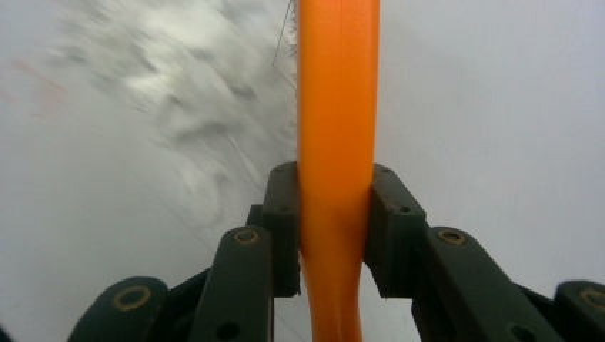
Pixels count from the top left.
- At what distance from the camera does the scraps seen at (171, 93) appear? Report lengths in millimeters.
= 202
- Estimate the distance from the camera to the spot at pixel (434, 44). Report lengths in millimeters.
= 212
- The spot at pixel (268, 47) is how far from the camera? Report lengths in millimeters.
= 210
